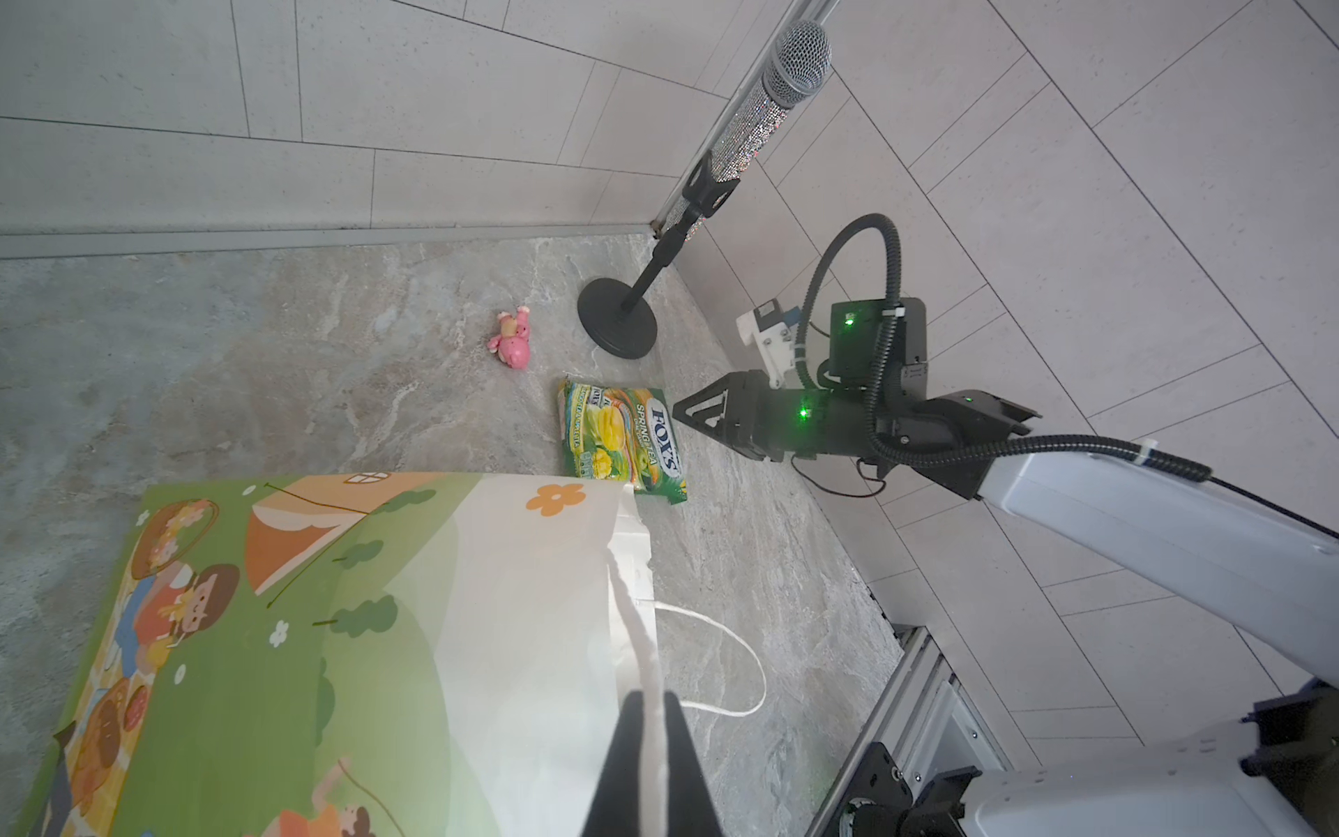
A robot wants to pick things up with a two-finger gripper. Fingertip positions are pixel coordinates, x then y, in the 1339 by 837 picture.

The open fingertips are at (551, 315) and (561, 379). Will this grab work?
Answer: No

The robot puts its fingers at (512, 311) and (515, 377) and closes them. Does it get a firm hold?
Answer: Yes

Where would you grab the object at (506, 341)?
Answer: [[497, 309], [524, 380]]

